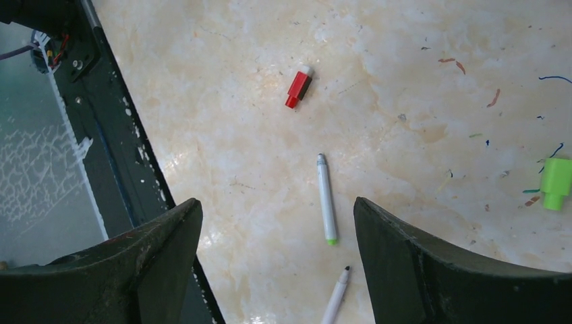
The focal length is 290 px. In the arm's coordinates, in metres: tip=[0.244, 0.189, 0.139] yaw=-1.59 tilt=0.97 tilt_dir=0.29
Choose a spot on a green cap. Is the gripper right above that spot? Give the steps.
Green cap: at (556, 182)
Where the gripper would land: (337, 191)
Error right in the image ≈ 0.152 m
Error up in the image ≈ 0.011 m
Image right, in the arm's axes = (cos(yaw), sin(yaw)) = (cos(-1.59), sin(-1.59)) = (-0.019, -1.000)
Image up, in the arm's axes = (-sin(yaw), cos(yaw)) = (1.000, -0.019)
Move = error right × image right + error up × image up = 0.152 × (-0.019, -1.000) + 0.011 × (1.000, -0.019) = (0.008, -0.152) m
Target = tip + move = (0.244, 0.189) + (0.008, -0.152) = (0.252, 0.037) m
Distance to move = √(0.008² + (-0.152)²) = 0.152 m
Lined up (within 0.02 m)? 0.152 ≥ 0.02, so no
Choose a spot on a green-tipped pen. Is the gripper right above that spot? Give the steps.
Green-tipped pen: at (326, 208)
Where the gripper would land: (337, 191)
Error right in the image ≈ -0.009 m
Error up in the image ≈ -0.015 m
Image right, in the arm's axes = (cos(yaw), sin(yaw)) = (cos(-1.59), sin(-1.59)) = (-0.019, -1.000)
Image up, in the arm's axes = (-sin(yaw), cos(yaw)) = (1.000, -0.019)
Move = error right × image right + error up × image up = -0.009 × (-0.019, -1.000) + (-0.015) × (1.000, -0.019) = (-0.015, 0.009) m
Target = tip + move = (0.244, 0.189) + (-0.015, 0.009) = (0.229, 0.198) m
Distance to move = √((-0.015)² + 0.009²) = 0.017 m
Lined up (within 0.02 m)? 0.017 < 0.02, so yes
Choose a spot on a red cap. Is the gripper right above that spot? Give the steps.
Red cap: at (297, 87)
Where the gripper would land: (337, 191)
Error right in the image ≈ -0.033 m
Error up in the image ≈ 0.095 m
Image right, in the arm's axes = (cos(yaw), sin(yaw)) = (cos(-1.59), sin(-1.59)) = (-0.019, -1.000)
Image up, in the arm's axes = (-sin(yaw), cos(yaw)) = (1.000, -0.019)
Move = error right × image right + error up × image up = -0.033 × (-0.019, -1.000) + 0.095 × (1.000, -0.019) = (0.096, 0.031) m
Target = tip + move = (0.244, 0.189) + (0.096, 0.031) = (0.340, 0.220) m
Distance to move = √(0.096² + 0.031²) = 0.101 m
Lined up (within 0.02 m)? 0.101 ≥ 0.02, so no
